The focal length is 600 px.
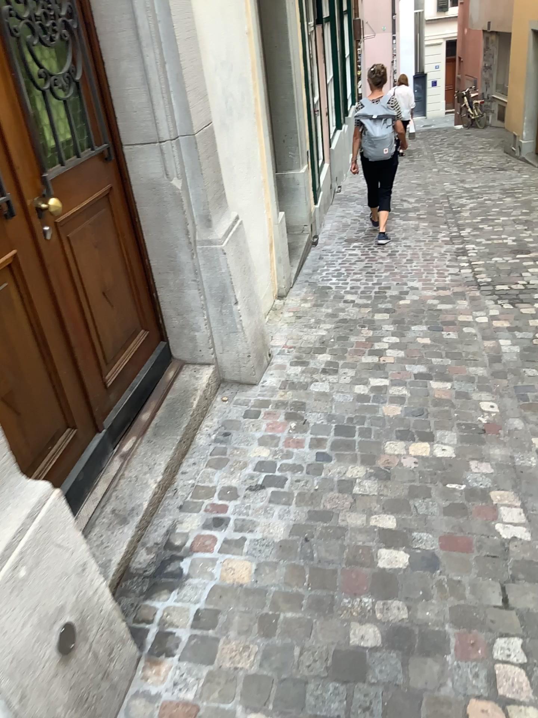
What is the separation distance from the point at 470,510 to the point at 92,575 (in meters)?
1.35

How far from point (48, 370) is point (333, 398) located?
4.72ft

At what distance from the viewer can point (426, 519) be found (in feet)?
7.02

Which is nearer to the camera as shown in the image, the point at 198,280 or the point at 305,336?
the point at 198,280

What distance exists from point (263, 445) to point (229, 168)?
1.65m

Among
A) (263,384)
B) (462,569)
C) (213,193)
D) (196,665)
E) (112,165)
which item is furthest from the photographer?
(263,384)

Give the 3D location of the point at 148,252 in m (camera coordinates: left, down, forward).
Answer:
(0.57, -0.47, 2.84)

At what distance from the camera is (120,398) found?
2.58 meters

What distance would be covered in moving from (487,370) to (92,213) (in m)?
2.15

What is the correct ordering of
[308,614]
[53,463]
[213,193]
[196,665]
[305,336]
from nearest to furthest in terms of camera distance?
[196,665] < [308,614] < [53,463] < [213,193] < [305,336]

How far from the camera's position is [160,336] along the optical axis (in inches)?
119

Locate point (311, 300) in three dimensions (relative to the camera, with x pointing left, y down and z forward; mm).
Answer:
(-317, -374, 4367)

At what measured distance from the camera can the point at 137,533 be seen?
7.05 ft

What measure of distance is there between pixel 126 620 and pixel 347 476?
100 centimetres

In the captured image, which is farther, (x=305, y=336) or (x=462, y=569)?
(x=305, y=336)

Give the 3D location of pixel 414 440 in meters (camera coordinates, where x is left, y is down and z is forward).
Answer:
(-0.64, 0.39, 2.60)

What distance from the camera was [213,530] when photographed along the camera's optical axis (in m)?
2.17

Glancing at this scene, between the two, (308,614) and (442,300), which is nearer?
(308,614)

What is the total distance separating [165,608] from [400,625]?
0.72 meters

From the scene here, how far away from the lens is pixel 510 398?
2.90m

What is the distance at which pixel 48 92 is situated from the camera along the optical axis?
2068mm

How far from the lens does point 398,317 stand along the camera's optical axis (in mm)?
3971

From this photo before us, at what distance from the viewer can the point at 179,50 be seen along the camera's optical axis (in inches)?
97.4
